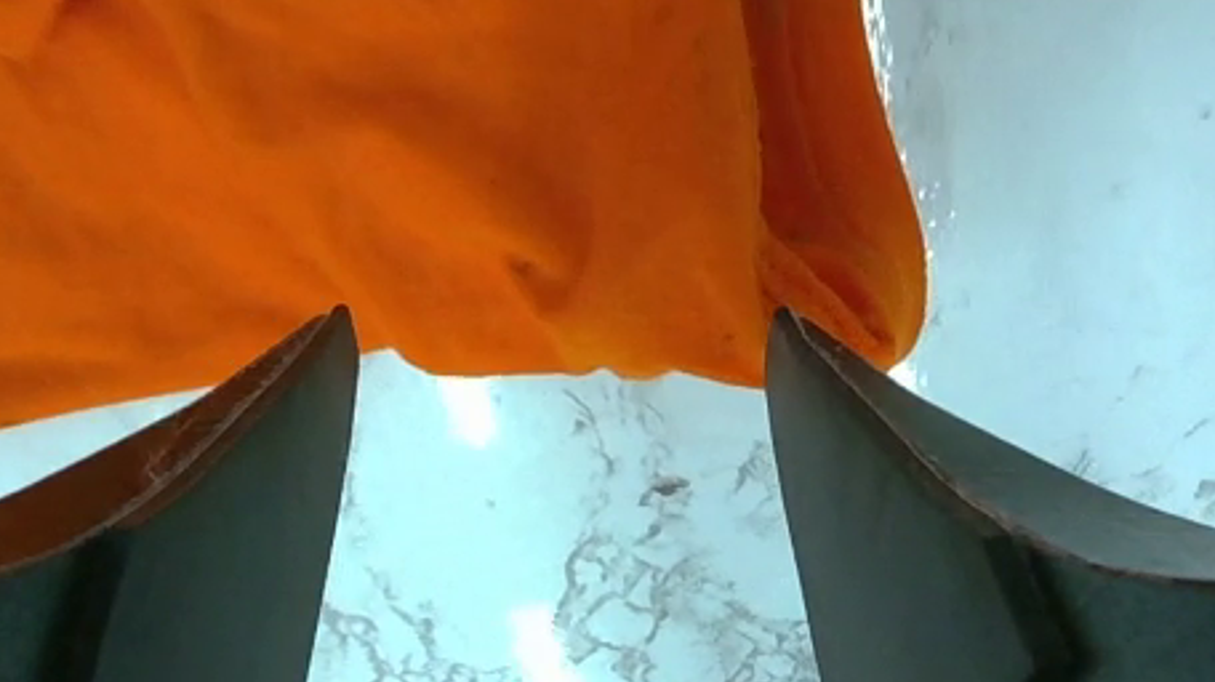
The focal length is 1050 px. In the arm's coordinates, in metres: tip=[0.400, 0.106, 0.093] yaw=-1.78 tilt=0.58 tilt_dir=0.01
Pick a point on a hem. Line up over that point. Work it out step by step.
Hem: pixel (603, 355)
Spot straight below the gripper: (594, 237)
Error right in the image ≈ 0.002 m
Error up in the image ≈ -0.022 m
Image right, in the arm's axes = (cos(yaw), sin(yaw)) = (cos(-1.78), sin(-1.78)) = (-0.208, -0.978)
Image up, in the arm's axes = (-sin(yaw), cos(yaw)) = (0.978, -0.208)
Move = error right × image right + error up × image up = 0.002 × (-0.208, -0.978) + (-0.022) × (0.978, -0.208) = (-0.022, 0.003) m
New position = tip + move = (0.400, 0.106) + (-0.022, 0.003) = (0.378, 0.109) m
Length of the move = √((-0.022)² + 0.003²) = 0.022 m
Lined up to begin with (within 0.02 m)? 0.022 ≥ 0.02, so no
